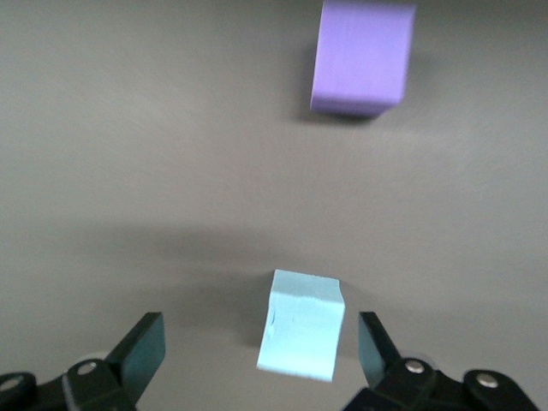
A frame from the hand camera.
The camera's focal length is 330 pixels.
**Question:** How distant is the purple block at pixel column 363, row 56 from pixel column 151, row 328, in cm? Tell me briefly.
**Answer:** About 21.9 cm apart.

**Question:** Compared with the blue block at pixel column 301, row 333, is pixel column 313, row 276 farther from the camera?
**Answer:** yes

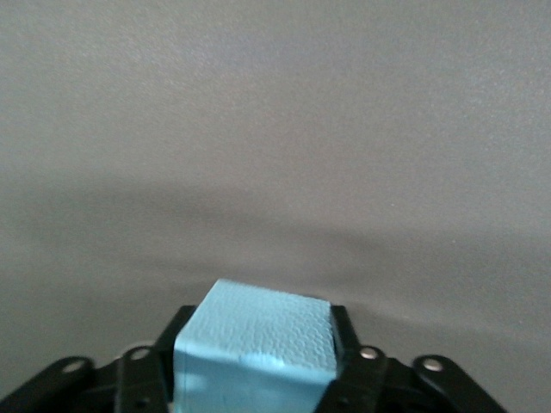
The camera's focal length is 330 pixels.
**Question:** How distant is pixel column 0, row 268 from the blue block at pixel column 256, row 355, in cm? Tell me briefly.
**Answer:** About 15.8 cm apart.

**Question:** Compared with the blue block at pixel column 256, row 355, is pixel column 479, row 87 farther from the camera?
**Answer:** yes

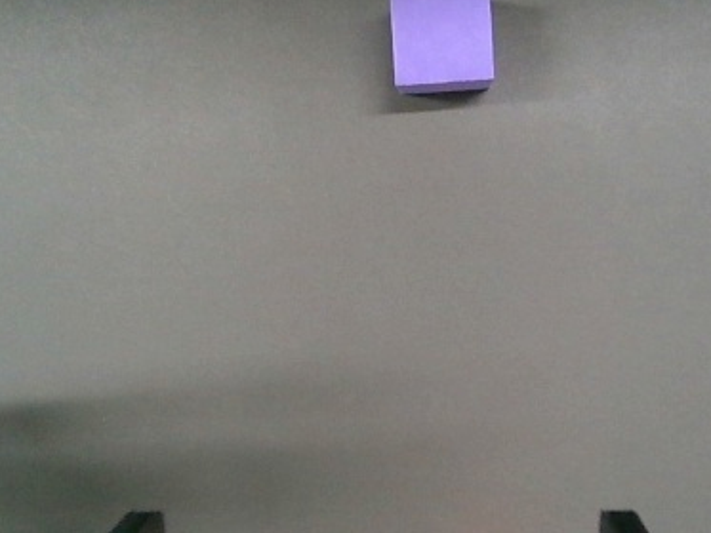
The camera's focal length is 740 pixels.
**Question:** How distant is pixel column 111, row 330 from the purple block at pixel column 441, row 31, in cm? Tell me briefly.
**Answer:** About 32.2 cm apart.

